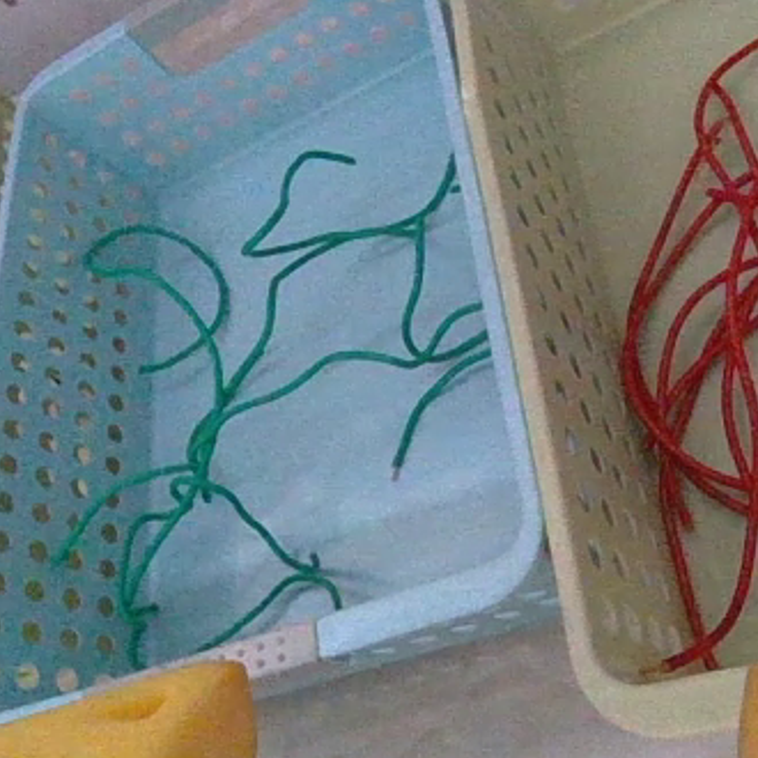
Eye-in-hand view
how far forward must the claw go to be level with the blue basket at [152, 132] 36.9 cm
